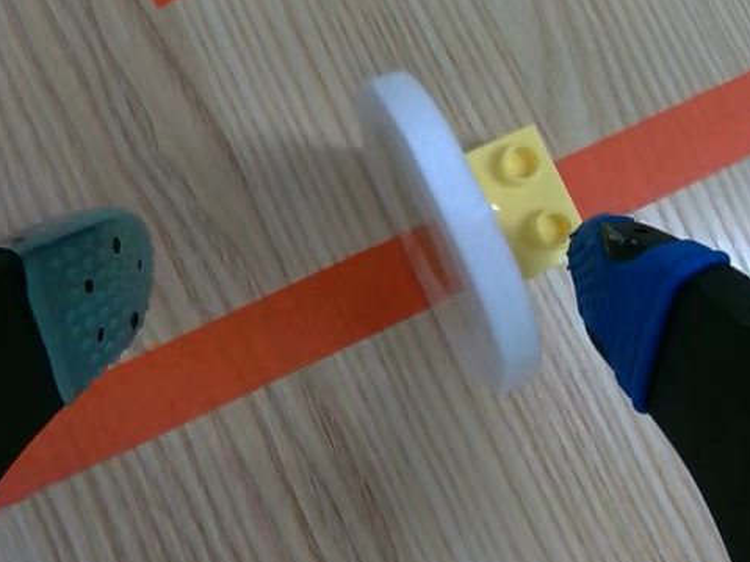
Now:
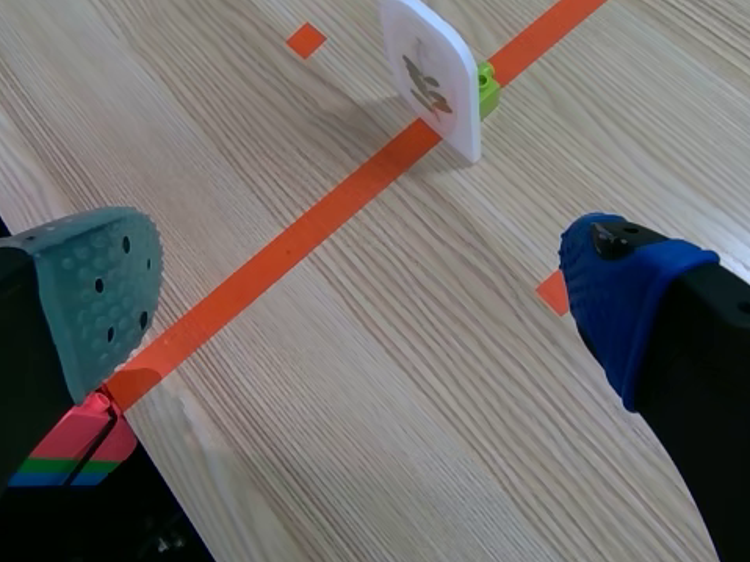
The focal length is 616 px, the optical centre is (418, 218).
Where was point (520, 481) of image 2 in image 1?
out of view
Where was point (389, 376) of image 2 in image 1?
out of view
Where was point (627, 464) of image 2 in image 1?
out of view
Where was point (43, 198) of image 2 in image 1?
out of view
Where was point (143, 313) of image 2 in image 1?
on the gripper
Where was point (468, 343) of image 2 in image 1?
out of view
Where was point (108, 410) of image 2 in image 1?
out of view
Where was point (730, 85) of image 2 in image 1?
out of view
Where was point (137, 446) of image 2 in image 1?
out of view
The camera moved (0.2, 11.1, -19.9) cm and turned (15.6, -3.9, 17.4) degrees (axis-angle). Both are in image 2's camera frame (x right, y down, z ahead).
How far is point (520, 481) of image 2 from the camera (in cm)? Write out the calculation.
Same point in image 1: out of view, so can't triangulate
Depth by eye ≈ 28.2 cm
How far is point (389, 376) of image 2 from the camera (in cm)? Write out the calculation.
Same point in image 1: out of view, so can't triangulate
Depth by eye ≈ 30.5 cm
